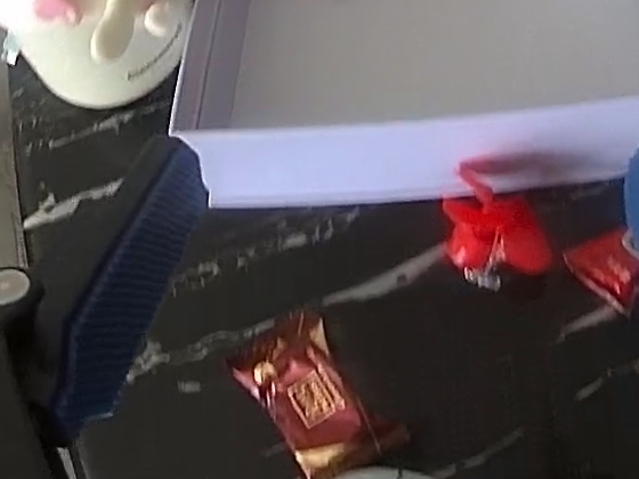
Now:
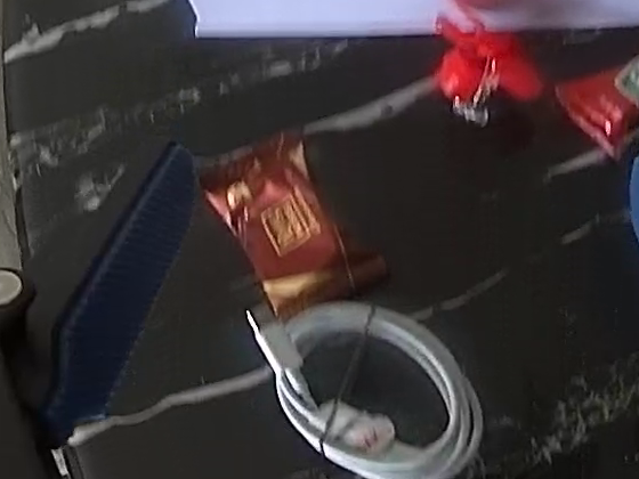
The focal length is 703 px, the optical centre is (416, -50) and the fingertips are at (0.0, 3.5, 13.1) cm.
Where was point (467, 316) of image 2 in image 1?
[488, 473]
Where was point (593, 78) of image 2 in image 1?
[601, 240]
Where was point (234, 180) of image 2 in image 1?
[259, 359]
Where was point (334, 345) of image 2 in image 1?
out of view
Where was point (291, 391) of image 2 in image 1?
out of view
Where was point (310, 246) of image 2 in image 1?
[337, 420]
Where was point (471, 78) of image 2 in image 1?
[480, 250]
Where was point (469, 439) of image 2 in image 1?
out of view
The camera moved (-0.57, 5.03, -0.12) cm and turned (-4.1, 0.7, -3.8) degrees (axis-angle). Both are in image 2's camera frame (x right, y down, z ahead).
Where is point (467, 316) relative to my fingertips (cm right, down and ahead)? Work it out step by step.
In image 1: (488, 473)
Lens distortion: too large to triangulate
Depth by eye ≈ 21.6 cm
Right of the camera ≈ 1.8 cm
Down from the camera ≈ 12.5 cm
From the fingertips = (right, down, depth) - fingertips = (1.8, 12.5, 21.6) - (0.0, 3.5, 13.1) = (1.8, 9.0, 8.5) cm
Between the fingers? no
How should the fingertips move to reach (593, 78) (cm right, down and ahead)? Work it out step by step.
In image 1: (601, 240)
Lens distortion: too large to triangulate
Depth by eye ≈ 26.0 cm
Right of the camera ≈ 6.8 cm
Down from the camera ≈ 4.9 cm
From the fingertips = (right, down, depth) - fingertips = (6.8, 4.9, 26.0) - (0.0, 3.5, 13.1) = (6.8, 1.4, 12.9) cm
Between the fingers? no
